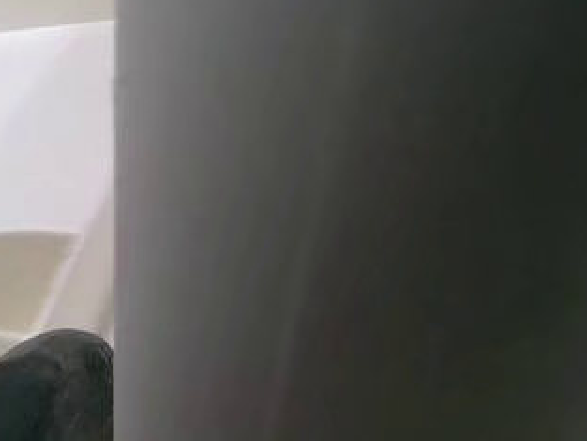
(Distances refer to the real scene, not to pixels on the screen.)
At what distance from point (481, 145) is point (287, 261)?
1.4 cm

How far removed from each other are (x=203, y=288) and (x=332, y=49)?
1.9 cm

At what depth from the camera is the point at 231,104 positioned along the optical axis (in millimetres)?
49

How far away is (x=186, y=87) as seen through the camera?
0.050 meters

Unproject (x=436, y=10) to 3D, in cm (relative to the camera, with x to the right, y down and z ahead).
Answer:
(0.8, -1.2, 4.5)

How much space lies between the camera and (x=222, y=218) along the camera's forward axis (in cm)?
5.2

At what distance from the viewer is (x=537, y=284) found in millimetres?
53

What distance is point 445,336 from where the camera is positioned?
0.176 ft

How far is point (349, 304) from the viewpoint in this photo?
0.052 meters

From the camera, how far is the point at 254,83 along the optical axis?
4.8 centimetres

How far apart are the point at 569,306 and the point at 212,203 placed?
0.025 meters

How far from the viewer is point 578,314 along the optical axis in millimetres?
54

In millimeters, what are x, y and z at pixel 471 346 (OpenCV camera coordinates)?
(12, 9, 54)

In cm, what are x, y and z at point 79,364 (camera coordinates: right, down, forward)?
(-2.2, 1.5, 7.5)

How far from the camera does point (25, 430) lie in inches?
2.48

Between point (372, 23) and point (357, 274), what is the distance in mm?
16

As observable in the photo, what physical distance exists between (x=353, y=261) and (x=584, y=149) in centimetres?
1.5
